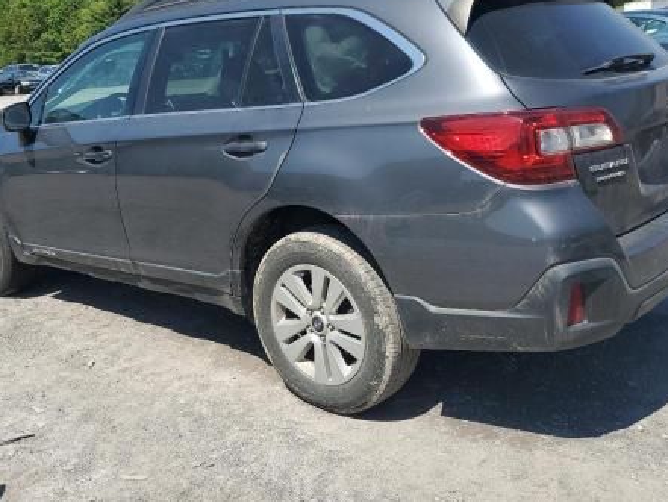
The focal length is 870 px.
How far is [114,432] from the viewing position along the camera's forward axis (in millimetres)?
3851

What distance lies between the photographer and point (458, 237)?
3.23 metres

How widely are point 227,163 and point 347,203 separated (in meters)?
0.74

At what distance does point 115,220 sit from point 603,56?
2.60m

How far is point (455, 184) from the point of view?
3204mm

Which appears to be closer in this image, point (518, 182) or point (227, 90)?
point (518, 182)

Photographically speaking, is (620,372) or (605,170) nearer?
(605,170)

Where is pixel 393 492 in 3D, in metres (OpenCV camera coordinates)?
(0.22, 0.90, 3.25)

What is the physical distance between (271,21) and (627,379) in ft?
7.65

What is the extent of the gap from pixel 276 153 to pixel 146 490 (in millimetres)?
1484

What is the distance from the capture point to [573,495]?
124 inches

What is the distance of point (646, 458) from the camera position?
11.1ft

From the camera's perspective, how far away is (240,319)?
17.4 feet

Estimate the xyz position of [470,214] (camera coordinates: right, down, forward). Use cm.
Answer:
(50, -13, 319)

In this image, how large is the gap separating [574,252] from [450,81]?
2.59 feet

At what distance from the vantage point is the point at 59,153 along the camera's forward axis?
16.3 ft

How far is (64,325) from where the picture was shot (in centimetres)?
535

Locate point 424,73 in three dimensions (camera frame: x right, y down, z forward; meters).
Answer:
(0.35, -0.69, 3.37)

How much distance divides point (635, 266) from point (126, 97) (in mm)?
2753

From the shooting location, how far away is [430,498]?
3195mm

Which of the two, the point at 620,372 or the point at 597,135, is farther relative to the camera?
the point at 620,372
